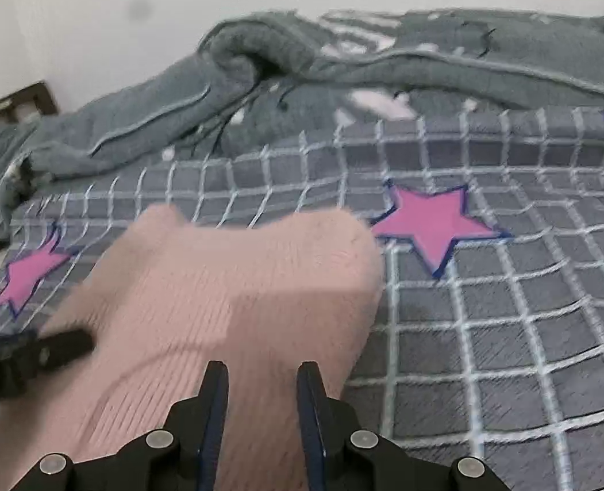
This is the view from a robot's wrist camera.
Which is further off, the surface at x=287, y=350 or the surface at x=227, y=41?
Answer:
The surface at x=227, y=41.
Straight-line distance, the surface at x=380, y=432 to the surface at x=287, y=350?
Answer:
5.9cm.
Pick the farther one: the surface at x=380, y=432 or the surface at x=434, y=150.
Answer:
The surface at x=434, y=150.
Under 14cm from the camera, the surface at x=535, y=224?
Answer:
No.
